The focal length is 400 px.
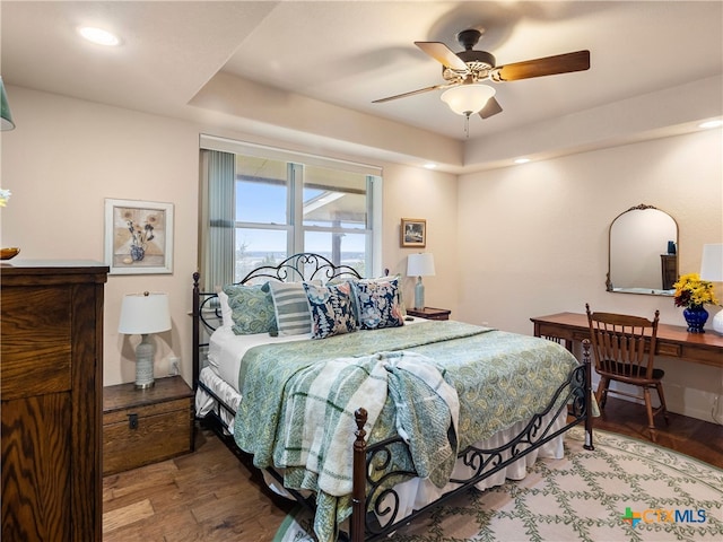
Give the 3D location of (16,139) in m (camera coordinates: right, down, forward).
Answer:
(-2.25, -0.86, 2.58)

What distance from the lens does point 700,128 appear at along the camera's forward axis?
3328 millimetres

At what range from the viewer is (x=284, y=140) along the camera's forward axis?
3.75 metres

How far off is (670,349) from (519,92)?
2.39 meters

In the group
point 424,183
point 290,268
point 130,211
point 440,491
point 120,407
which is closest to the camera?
point 440,491

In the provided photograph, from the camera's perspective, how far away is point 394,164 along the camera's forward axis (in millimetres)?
4672

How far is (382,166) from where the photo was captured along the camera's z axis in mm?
4566

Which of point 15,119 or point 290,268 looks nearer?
point 15,119

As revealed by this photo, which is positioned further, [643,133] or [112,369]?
[643,133]

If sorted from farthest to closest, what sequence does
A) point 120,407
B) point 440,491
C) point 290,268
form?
1. point 290,268
2. point 120,407
3. point 440,491

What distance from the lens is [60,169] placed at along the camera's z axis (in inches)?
107

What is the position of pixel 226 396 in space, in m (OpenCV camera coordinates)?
(-0.91, 0.84, 2.66)

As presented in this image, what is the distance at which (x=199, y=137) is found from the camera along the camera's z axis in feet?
10.8

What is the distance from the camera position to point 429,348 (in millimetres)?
2594

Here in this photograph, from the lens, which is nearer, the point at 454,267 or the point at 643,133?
the point at 643,133

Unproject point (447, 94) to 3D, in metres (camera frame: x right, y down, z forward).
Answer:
(0.54, -1.10, 2.46)

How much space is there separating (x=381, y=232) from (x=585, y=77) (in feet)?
7.77

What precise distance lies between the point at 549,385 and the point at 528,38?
86.9 inches

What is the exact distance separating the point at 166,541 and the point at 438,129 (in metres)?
4.21

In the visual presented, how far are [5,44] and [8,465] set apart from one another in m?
2.29

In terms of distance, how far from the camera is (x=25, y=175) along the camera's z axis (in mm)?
2617

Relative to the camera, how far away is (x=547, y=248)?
14.6 feet

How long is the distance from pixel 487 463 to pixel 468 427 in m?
0.36
